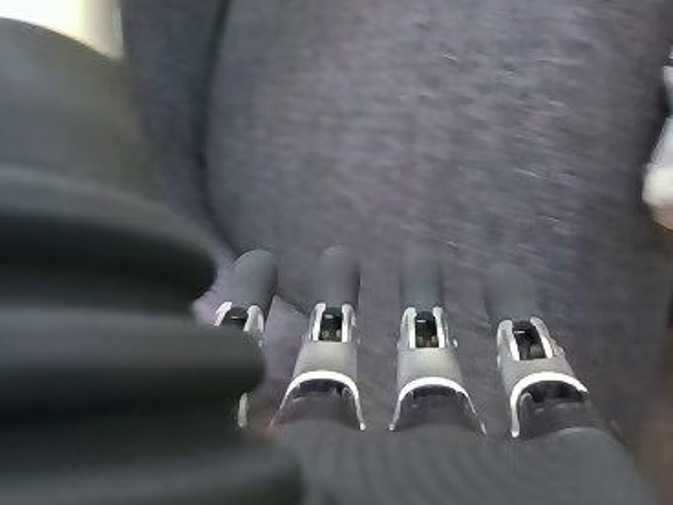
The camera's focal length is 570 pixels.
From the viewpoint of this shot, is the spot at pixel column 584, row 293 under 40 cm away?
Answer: yes
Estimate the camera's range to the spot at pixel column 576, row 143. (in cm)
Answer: 30.2 cm
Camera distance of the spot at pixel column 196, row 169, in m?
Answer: 0.703 m
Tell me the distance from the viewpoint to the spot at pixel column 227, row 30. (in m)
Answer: 0.703 m
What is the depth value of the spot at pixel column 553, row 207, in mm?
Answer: 306 mm
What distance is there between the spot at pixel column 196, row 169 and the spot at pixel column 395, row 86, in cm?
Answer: 38.0 cm
